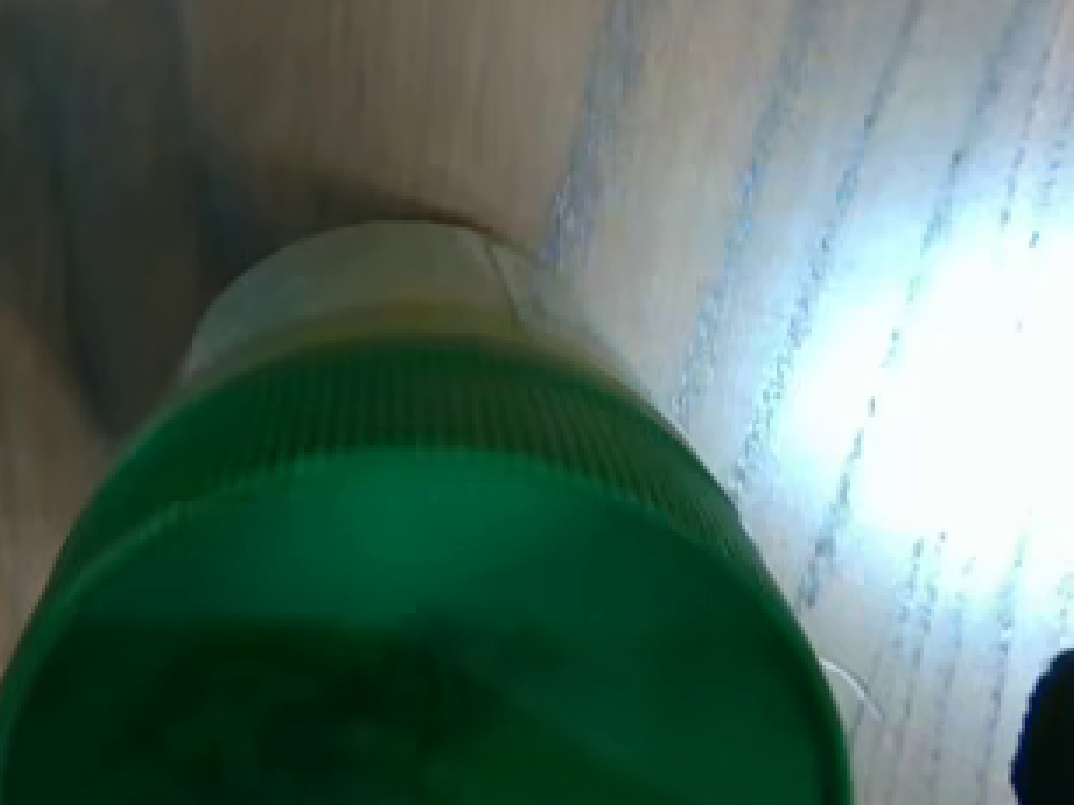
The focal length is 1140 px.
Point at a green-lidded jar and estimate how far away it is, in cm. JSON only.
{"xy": [411, 729], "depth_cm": 7.9}
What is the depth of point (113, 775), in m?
0.08
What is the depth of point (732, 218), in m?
0.16
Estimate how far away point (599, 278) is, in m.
0.16
